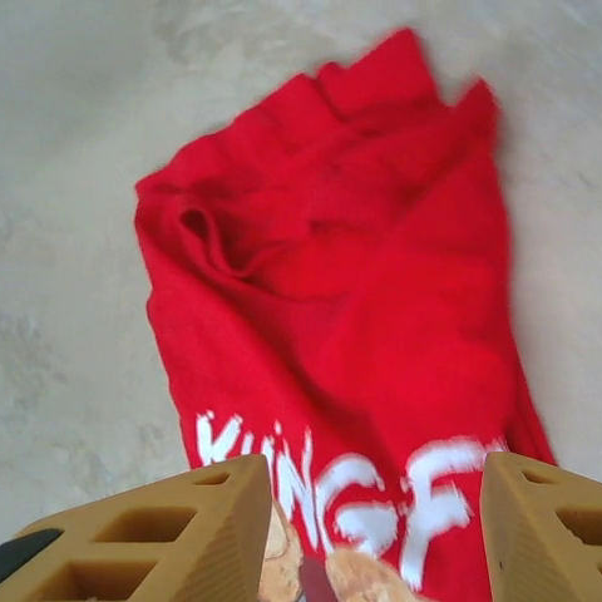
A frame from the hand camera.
(1) The gripper must shift which way to line up with the t-shirt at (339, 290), left or right?
Solution: Left
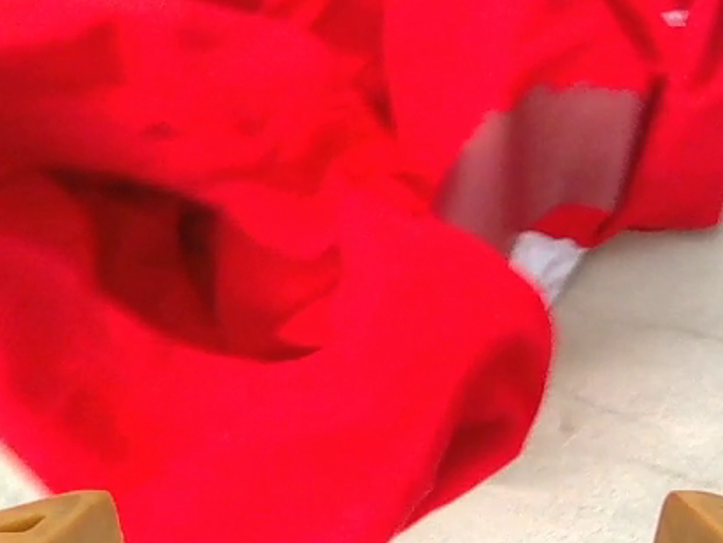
(2) The gripper must shift which way to line up with the shirt at (264, 209), left or right?
Solution: Left
